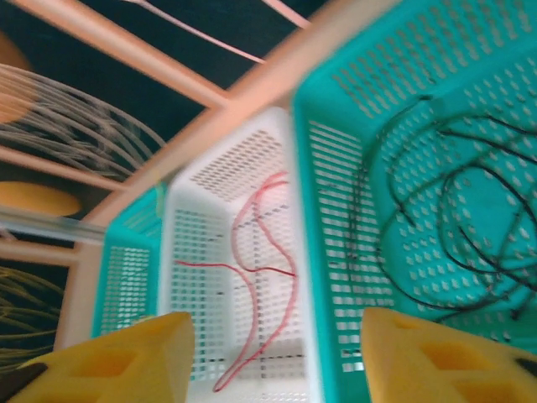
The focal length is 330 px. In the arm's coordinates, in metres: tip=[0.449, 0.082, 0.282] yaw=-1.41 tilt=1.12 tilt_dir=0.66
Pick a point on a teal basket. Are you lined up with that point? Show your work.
Teal basket: at (416, 126)
Going straight down, the gripper lands at: (507, 348)
Gap right in the image ≈ -0.022 m
Gap up in the image ≈ 0.227 m
Image right, in the arm's axes = (cos(yaw), sin(yaw)) = (cos(-1.41), sin(-1.41)) = (0.160, -0.987)
Image up, in the arm's axes = (-sin(yaw), cos(yaw)) = (0.987, 0.160)
Move = gap right · image right + gap up · image up = -0.022 · (0.160, -0.987) + 0.227 · (0.987, 0.160) = (0.221, 0.058) m
New position = tip + move = (0.449, 0.082) + (0.221, 0.058) = (0.670, 0.140) m
Length of the move = √(0.221² + 0.058²) = 0.228 m
Lined up (within 0.02 m)? 0.228 ≥ 0.02, so no
